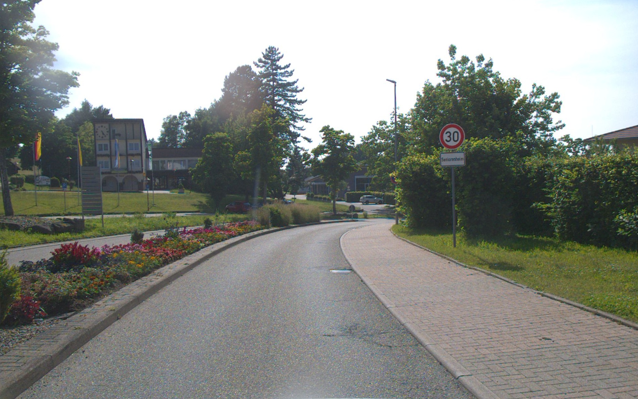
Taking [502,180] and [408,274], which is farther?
[502,180]

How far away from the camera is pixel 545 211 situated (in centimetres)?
1787

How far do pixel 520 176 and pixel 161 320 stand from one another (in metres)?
14.6

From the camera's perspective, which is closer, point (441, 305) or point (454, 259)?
point (441, 305)

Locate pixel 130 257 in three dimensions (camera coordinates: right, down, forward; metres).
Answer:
(-3.53, 1.03, 10.31)

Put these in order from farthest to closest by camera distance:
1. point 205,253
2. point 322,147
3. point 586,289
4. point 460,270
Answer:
1. point 322,147
2. point 205,253
3. point 460,270
4. point 586,289

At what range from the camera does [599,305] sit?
6.52 meters

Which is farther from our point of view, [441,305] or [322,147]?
[322,147]

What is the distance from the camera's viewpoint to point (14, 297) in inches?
229

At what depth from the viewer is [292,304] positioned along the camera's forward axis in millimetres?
7923

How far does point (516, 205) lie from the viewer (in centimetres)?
1859

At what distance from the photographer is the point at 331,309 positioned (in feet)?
25.2

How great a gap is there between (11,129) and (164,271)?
1551 centimetres

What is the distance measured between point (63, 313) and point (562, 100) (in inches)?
997

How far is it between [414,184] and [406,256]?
8.92 meters

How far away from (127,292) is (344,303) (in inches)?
130

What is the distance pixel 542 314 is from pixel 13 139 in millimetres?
21238

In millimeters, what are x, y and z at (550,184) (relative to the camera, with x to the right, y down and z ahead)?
(6667, -407, 15709)

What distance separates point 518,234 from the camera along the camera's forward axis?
53.3 ft

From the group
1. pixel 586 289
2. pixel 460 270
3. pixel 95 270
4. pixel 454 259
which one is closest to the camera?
pixel 586 289

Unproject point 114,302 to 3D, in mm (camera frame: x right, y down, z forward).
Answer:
(-2839, 1360, 7677)

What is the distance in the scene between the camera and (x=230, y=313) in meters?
7.42

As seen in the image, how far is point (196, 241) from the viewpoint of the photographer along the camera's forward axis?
16.1 m
